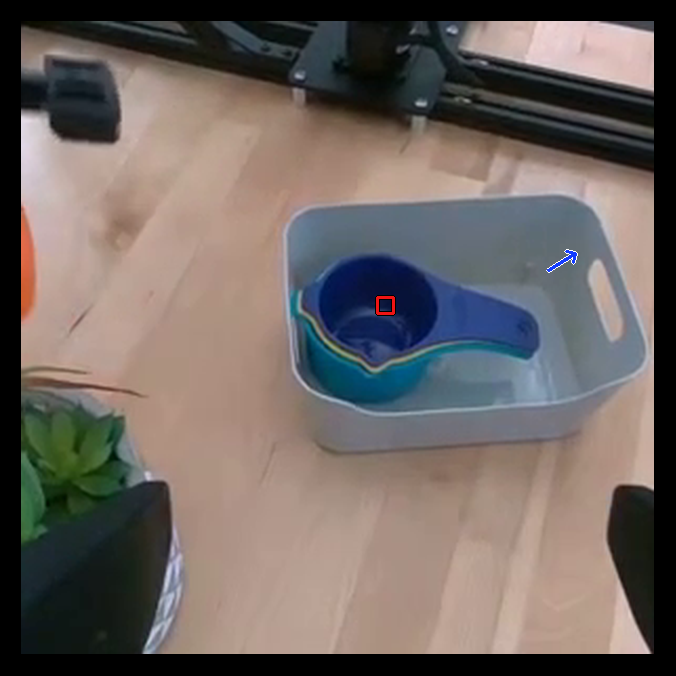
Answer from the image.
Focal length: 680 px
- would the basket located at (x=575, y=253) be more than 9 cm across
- Yes.
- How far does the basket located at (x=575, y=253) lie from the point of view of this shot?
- ~45.1 cm.
